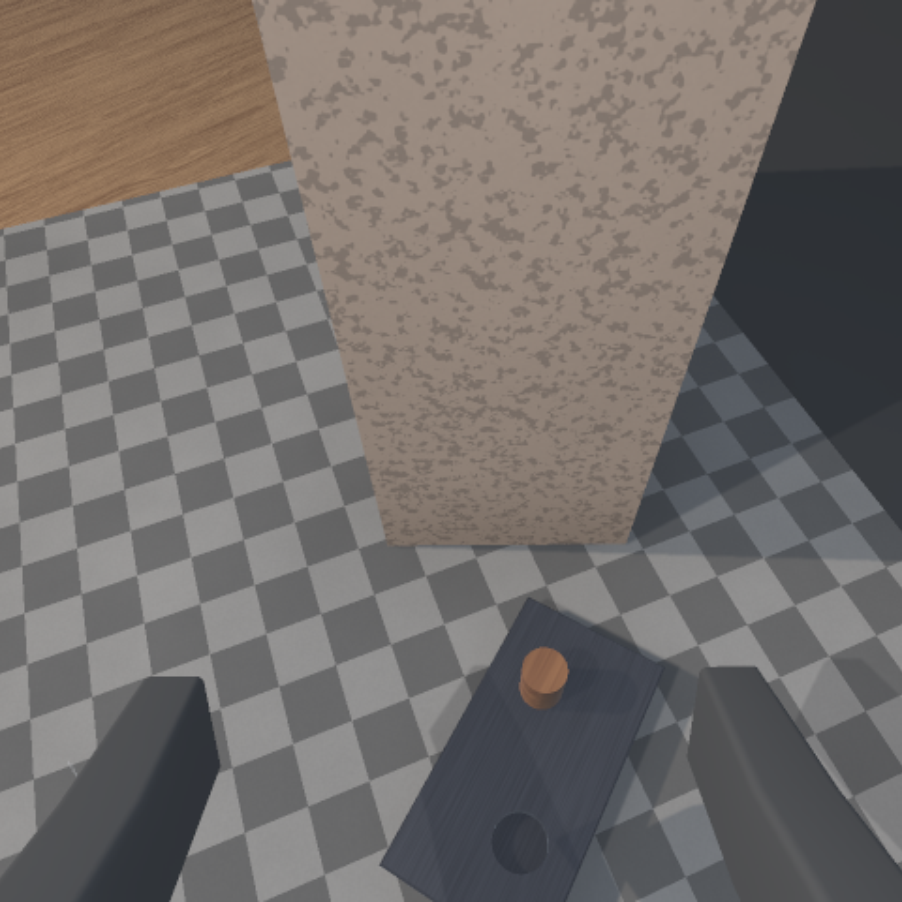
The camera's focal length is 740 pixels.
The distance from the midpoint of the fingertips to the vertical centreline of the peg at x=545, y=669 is 2.8 cm.
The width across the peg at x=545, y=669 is 1.0 cm.
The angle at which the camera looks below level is 56 degrees.
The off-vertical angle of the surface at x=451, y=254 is 0 degrees.
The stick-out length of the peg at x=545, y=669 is 1.4 cm.
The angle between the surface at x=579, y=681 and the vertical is 90 degrees.
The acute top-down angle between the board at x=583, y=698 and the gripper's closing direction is 59 degrees.
